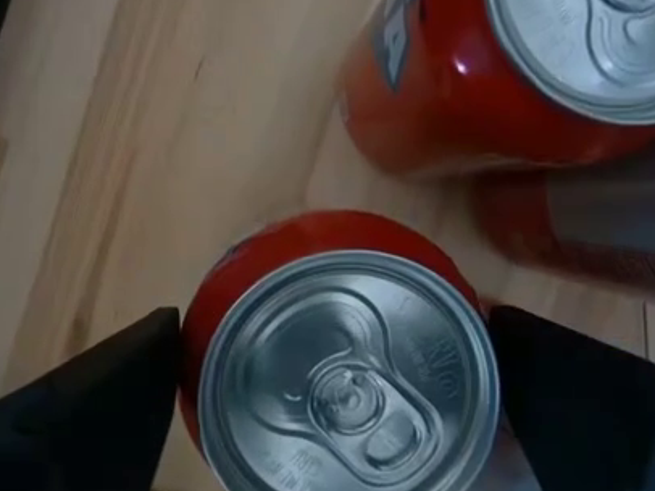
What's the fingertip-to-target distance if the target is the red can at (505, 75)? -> 5.9 centimeters
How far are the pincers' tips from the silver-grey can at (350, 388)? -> 2.4 centimeters
